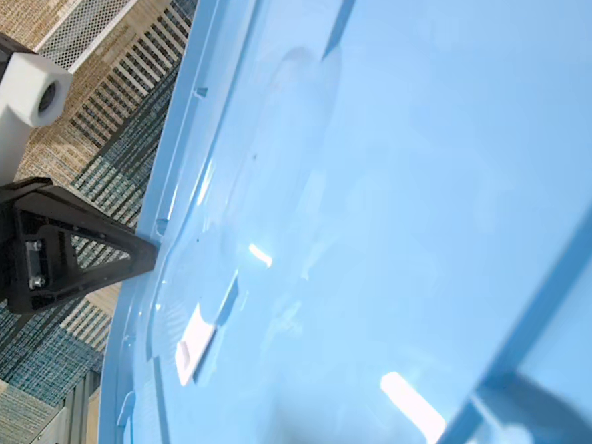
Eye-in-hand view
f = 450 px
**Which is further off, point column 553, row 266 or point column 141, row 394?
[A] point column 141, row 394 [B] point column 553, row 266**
A

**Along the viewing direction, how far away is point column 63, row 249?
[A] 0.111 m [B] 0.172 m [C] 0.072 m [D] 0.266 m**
D

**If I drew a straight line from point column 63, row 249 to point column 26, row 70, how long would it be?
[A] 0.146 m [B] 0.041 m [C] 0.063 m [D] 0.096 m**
D

